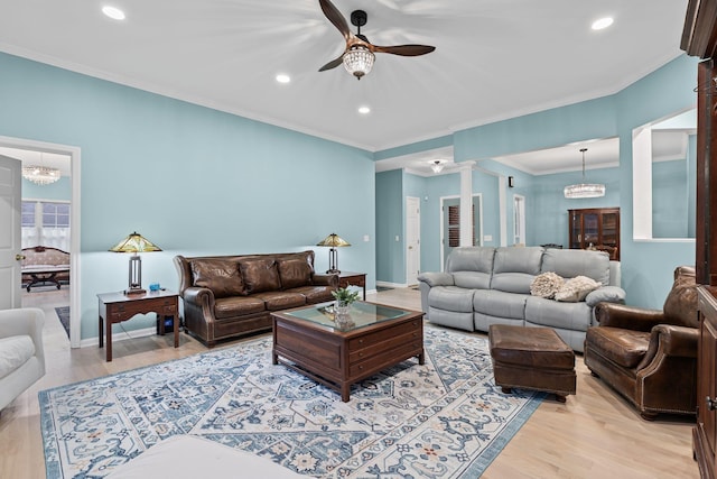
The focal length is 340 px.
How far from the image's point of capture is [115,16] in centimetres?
273

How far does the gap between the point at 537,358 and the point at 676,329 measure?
807mm

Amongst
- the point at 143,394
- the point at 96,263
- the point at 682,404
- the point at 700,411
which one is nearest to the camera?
the point at 700,411

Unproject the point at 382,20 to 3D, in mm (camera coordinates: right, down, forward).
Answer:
(195, -1768, 2768)

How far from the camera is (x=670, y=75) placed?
339 centimetres

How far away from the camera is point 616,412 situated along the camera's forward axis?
91.0 inches

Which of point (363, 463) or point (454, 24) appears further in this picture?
point (454, 24)

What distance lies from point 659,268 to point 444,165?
14.1 ft

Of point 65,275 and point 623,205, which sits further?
point 65,275

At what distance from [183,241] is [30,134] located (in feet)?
5.75

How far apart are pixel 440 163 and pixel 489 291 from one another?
3.54 m

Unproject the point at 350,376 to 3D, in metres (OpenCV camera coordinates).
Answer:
(-0.06, 0.99, 2.48)

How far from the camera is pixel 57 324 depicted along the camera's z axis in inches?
180

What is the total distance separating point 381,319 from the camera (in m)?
2.94

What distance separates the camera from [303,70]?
143 inches

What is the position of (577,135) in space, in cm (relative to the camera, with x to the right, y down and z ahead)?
(288, -137, 449)

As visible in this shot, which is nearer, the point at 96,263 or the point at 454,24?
the point at 454,24

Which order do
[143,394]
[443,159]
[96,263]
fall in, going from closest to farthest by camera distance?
[143,394]
[96,263]
[443,159]

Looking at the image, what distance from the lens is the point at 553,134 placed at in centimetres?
470

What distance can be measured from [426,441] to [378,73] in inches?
136

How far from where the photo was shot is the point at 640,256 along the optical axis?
3.81m

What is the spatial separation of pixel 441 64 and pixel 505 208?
449cm

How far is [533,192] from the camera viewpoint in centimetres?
898
